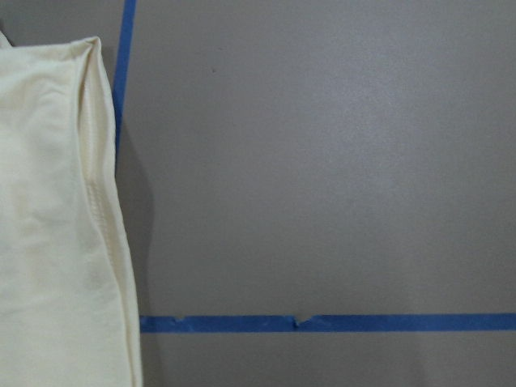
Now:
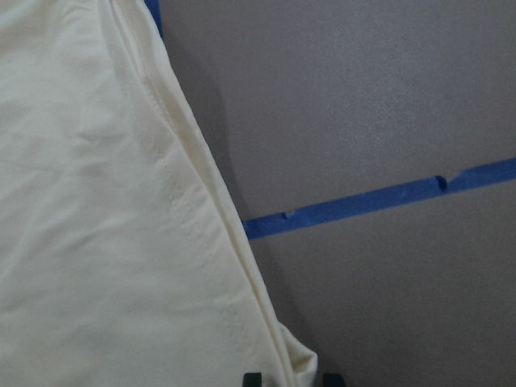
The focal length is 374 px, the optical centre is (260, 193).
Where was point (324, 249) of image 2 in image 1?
[196, 355]
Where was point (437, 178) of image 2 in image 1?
[292, 318]
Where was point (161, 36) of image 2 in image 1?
[116, 136]
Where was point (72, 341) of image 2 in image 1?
out of view
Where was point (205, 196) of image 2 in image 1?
[116, 293]
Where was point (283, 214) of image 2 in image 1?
[174, 318]
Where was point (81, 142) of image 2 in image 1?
[31, 221]
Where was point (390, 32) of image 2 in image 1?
[295, 181]
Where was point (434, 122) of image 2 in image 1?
[305, 268]
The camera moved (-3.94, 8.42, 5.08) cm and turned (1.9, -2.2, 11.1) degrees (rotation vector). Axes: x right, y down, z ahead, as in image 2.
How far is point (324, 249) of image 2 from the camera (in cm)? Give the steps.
In image 1: (196, 355)
Lens distortion: small
With the camera's turn undone = (196, 355) rotated by (-1.9, 2.2, -11.1) degrees = (244, 377)
Parallax in y = 377 - 249 = 128 px
Pixels from centre = 377 - 193 = 184 px
Depth = (focal length · move down - pixels from centre · move ahead) / parallax = (374 · 8.42 - 184 · 5.08) / 128 = (3149.08 - 934.72) / 128 = 2214.36 / 128 = 17.3 cm
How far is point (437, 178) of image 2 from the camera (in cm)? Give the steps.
In image 1: (292, 318)
Lens distortion: small
With the camera's turn undone = (292, 318) rotated by (-1.9, 2.2, -11.1) degrees = (332, 322)
Parallax in y = 322 - 178 = 144 px
Pixels from centre = 322 - 193 = 129 px
Depth = (focal length · move down - pixels from centre · move ahead) / parallax = (374 · 8.42 - 129 · 5.08) / 144 = (3149.08 - 655.32) / 144 = 2493.76 / 144 = 17.3 cm
